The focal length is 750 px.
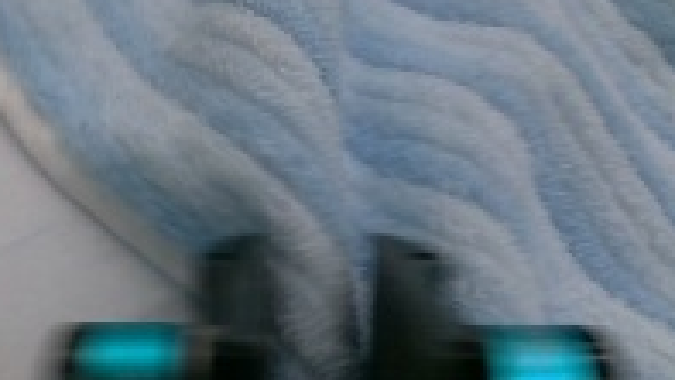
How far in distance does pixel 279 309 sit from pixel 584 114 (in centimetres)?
7.1

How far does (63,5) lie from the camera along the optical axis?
139mm

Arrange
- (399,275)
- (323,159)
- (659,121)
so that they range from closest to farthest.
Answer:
(399,275)
(323,159)
(659,121)

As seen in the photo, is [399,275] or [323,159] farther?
[323,159]

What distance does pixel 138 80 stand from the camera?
0.415 ft

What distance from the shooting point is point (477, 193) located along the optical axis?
11.9cm

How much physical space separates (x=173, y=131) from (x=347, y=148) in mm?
28

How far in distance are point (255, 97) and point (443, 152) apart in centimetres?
3.2

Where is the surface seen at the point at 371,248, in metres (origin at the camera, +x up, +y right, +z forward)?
(-0.008, 0.004, 0.104)

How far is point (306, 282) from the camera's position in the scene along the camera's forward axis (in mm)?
98

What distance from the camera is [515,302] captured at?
0.340ft

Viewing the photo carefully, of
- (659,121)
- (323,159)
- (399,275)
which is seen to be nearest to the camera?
(399,275)

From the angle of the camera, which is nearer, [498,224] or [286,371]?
[286,371]

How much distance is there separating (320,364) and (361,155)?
0.135 feet

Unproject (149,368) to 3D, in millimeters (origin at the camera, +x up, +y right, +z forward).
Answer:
(-18, -19, 72)

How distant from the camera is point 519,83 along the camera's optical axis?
0.138 m

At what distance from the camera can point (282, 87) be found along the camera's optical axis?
117 mm

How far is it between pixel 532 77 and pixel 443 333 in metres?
0.073

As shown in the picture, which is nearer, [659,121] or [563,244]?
[563,244]

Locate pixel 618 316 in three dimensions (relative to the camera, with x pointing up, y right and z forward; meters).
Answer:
(-0.018, 0.038, 0.107)

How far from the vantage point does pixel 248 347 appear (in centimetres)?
7.5

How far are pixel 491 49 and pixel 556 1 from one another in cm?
2.2

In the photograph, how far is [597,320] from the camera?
10.5cm
